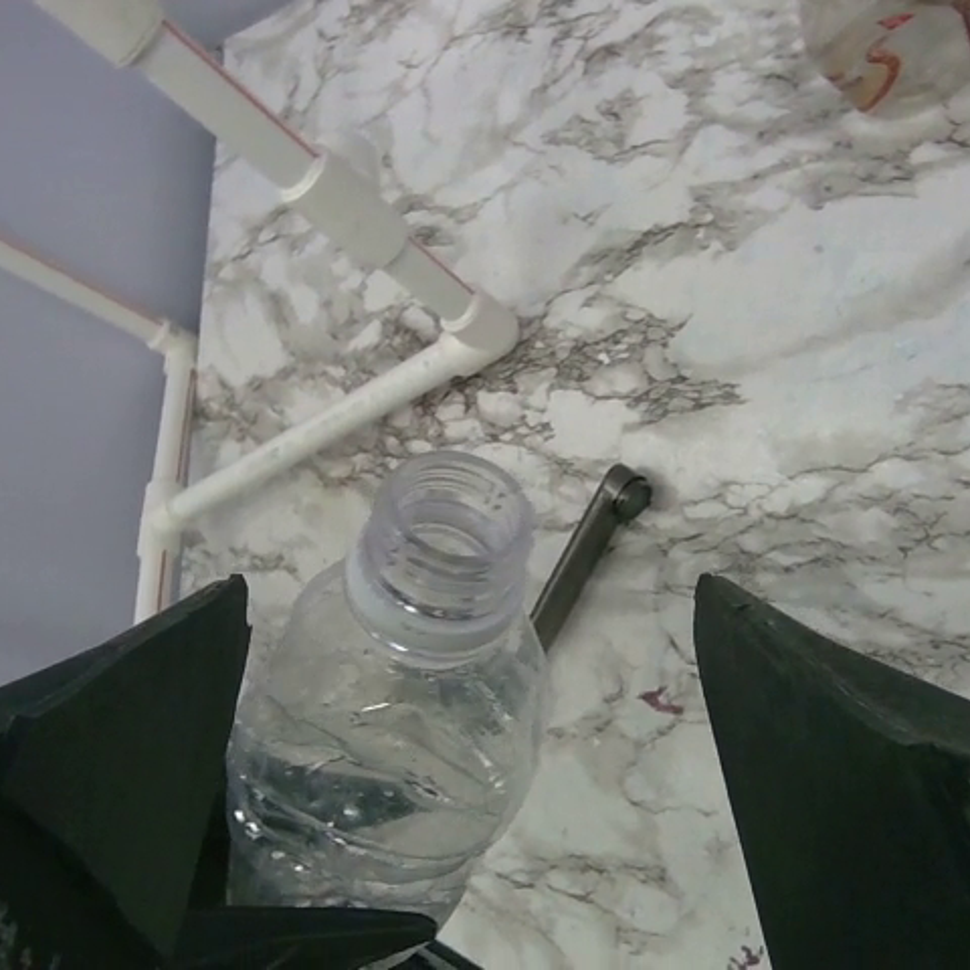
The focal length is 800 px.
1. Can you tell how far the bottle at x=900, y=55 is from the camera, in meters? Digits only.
0.335
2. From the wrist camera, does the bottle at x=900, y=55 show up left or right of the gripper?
right
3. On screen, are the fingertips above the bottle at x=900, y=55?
no
